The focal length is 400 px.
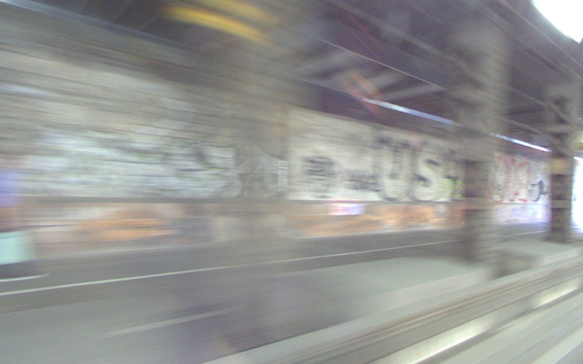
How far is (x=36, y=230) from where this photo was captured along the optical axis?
6933 mm

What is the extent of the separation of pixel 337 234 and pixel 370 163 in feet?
9.34

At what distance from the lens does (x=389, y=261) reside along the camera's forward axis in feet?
25.2

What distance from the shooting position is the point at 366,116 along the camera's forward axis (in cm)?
1310

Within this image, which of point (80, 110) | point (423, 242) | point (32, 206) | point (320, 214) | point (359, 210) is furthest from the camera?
point (359, 210)

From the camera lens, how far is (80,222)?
7.39 m

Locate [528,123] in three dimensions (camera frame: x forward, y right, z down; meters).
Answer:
(17.50, 10.37, -2.46)

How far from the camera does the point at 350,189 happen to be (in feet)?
41.3

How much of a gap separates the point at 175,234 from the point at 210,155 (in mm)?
1962

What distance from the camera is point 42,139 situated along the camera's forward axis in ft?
23.4

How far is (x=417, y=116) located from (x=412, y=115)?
12.2 inches

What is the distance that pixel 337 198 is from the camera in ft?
39.7

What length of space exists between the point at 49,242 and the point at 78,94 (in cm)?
269

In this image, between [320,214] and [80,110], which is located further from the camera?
[320,214]

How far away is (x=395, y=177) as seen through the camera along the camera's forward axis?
14.2 meters

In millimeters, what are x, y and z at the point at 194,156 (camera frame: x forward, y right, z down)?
(9057, -2214, -554)

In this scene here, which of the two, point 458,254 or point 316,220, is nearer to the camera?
point 458,254

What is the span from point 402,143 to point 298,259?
837 cm

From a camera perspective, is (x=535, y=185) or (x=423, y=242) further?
(x=535, y=185)

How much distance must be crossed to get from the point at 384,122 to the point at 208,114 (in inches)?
267

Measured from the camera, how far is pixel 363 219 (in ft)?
42.0

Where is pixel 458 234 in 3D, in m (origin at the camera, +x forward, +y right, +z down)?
(4.99, 2.11, 0.64)

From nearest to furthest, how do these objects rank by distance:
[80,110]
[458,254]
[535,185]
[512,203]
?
[458,254]
[80,110]
[512,203]
[535,185]
